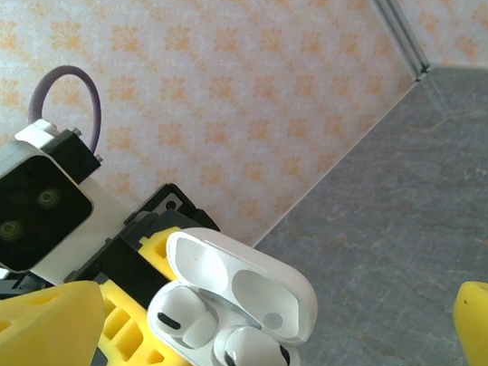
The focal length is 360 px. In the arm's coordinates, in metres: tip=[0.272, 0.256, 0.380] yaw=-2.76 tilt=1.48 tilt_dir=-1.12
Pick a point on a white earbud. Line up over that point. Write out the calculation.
White earbud: at (253, 357)
Where the gripper would land: (301, 317)
Error right in the image ≈ -0.018 m
Error up in the image ≈ -0.005 m
Image right, in the arm's axes = (cos(yaw), sin(yaw)) = (cos(-2.76), sin(-2.76)) = (-0.928, -0.372)
Image up, in the arm's axes = (-sin(yaw), cos(yaw)) = (0.372, -0.928)
Move = error right × image right + error up × image up = -0.018 × (-0.928, -0.372) + (-0.005) × (0.372, -0.928) = (0.015, 0.011) m
Goal = tip + move = (0.272, 0.256) + (0.015, 0.011) = (0.287, 0.267) m
Distance to move = √(0.015² + 0.011²) = 0.019 m
Already lined up (within 0.02 m)? 0.019 < 0.02, so yes
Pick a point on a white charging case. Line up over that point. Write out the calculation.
White charging case: at (249, 289)
Where the gripper would land: (301, 317)
Error right in the image ≈ -0.014 m
Error up in the image ≈ 0.012 m
Image right, in the arm's axes = (cos(yaw), sin(yaw)) = (cos(-2.76), sin(-2.76)) = (-0.928, -0.372)
Image up, in the arm's axes = (-sin(yaw), cos(yaw)) = (0.372, -0.928)
Move = error right × image right + error up × image up = -0.014 × (-0.928, -0.372) + 0.012 × (0.372, -0.928) = (0.017, -0.006) m
Goal = tip + move = (0.272, 0.256) + (0.017, -0.006) = (0.289, 0.250) m
Distance to move = √(0.017² + (-0.006)²) = 0.018 m
Already lined up (within 0.02 m)? 0.018 < 0.02, so yes
